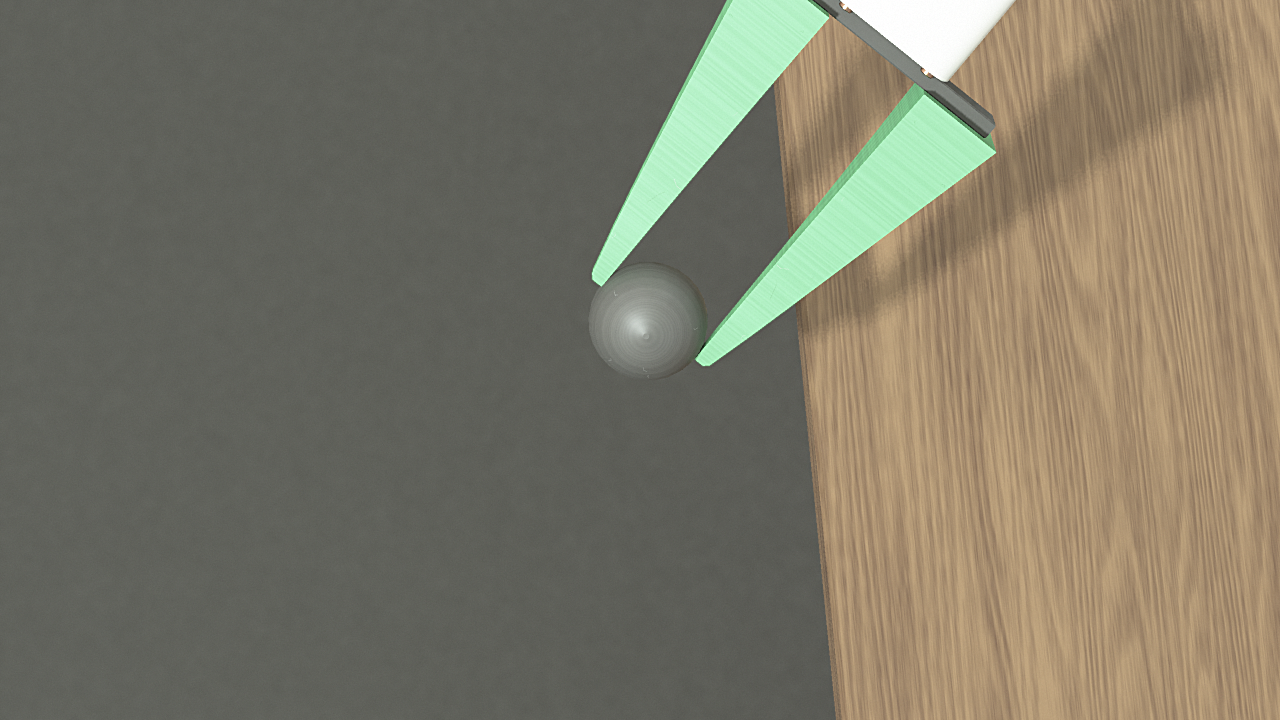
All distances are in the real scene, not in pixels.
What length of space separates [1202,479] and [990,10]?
255mm

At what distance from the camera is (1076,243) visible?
1.284m

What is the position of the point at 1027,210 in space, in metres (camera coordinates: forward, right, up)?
(1.287, 0.147, 0.057)

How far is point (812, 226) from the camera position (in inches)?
43.90

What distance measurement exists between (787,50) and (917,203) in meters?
0.066

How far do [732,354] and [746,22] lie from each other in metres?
0.825

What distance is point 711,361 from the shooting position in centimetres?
113.2

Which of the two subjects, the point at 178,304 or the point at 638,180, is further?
the point at 178,304

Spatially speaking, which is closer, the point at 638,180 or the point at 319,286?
the point at 638,180

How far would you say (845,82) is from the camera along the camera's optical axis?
51.01 inches

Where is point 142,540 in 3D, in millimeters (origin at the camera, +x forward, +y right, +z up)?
(1884, -276, -100)

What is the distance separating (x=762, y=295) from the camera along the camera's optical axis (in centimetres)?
112.5

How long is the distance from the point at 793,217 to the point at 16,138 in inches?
30.23

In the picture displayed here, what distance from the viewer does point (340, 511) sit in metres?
1.889

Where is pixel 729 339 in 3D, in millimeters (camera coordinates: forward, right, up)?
(1130, 30, 7)

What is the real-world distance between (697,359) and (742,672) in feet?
2.498

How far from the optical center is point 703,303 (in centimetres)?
112.8

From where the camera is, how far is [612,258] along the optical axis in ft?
3.688

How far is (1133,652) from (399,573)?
0.704 metres

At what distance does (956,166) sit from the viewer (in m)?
1.101
